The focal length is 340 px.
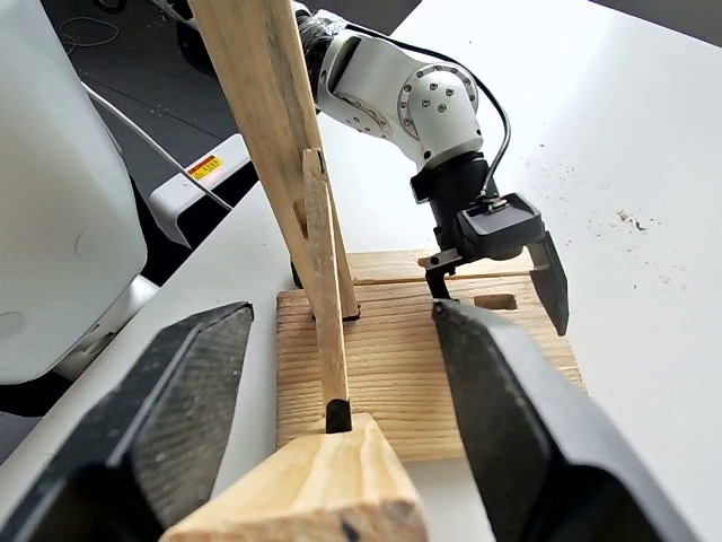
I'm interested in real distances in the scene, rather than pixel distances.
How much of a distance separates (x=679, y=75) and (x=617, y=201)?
310 millimetres

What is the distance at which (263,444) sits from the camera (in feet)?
0.848

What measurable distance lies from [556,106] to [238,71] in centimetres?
46.9

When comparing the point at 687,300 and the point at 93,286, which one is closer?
the point at 93,286

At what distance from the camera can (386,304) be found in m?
0.291

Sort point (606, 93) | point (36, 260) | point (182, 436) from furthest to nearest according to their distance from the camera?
1. point (606, 93)
2. point (36, 260)
3. point (182, 436)

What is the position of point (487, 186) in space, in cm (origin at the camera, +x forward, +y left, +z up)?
(24.5, -9.5, 7.4)

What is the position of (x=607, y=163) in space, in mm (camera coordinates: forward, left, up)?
(403, -297, 149)

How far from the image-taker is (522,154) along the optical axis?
0.408m

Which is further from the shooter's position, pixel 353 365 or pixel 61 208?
pixel 353 365

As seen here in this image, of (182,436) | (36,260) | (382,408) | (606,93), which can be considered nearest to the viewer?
(182,436)

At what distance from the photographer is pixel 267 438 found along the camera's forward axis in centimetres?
26.0

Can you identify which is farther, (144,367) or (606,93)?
(606,93)

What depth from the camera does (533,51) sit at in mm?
505

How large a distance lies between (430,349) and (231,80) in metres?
0.218

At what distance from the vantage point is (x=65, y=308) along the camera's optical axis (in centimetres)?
22.6

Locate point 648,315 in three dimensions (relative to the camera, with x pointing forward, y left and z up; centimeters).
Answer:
(31.4, -26.9, -2.4)

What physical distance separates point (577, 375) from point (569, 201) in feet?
0.666

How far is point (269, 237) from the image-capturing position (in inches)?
13.56

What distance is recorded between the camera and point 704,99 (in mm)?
467

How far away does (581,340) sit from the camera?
30.2cm

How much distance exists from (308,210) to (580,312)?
0.300 metres

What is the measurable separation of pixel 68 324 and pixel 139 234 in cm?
8.0
